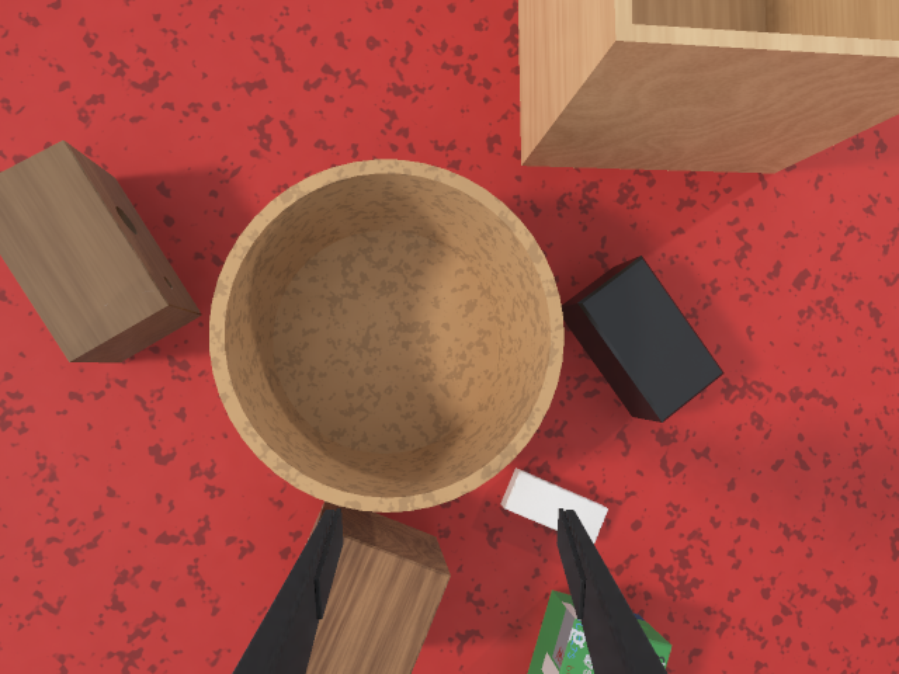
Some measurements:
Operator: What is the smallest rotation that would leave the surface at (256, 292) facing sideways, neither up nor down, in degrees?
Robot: 5 degrees
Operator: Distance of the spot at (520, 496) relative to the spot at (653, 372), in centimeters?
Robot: 7.8 centimeters
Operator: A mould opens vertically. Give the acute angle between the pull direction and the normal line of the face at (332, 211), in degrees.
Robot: 86 degrees
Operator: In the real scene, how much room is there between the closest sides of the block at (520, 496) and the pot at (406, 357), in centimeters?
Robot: 2.7 centimeters
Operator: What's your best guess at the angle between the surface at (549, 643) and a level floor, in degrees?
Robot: 90 degrees
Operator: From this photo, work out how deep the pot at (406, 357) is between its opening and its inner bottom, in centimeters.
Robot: 6.1 centimeters
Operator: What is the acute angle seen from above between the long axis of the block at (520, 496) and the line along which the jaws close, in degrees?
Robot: 24 degrees
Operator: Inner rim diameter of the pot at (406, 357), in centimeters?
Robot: 10.7 centimeters
